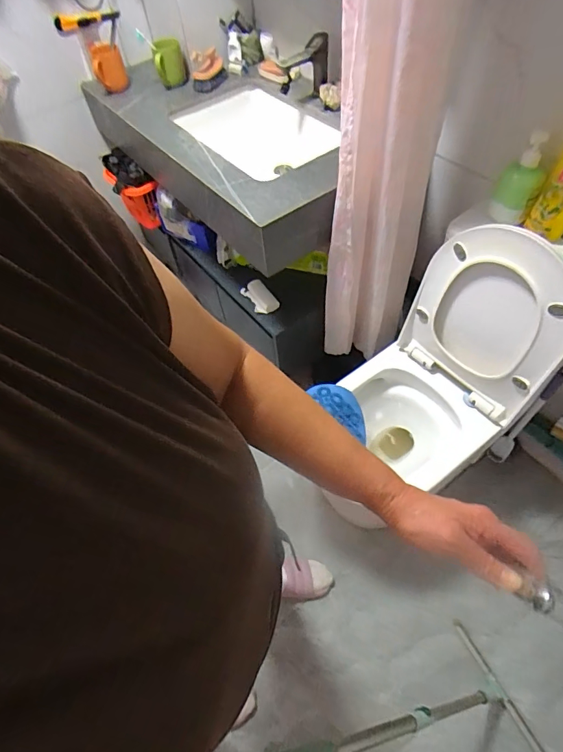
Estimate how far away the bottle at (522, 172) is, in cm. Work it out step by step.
Opposite edges: (546, 132), (498, 223)
Actual span: about 21.9 cm
Span in the image = sqrt((546 - 498)^2 + (223 - 132)^2) = 103 px
Focal length: about 430 px
Depth = focal length * actual span / span in the image = 430 * 21.9 / 103 = 91.4 cm
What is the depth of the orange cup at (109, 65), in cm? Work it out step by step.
Opposite edges: (99, 42), (116, 93)
Actual span: about 17.1 cm
Span in the image = sqrt((116 - 99)^2 + (93 - 42)^2) = 54 px
Depth = focal length * actual span / span in the image = 430 * 17.1 / 54 = 136.2 cm
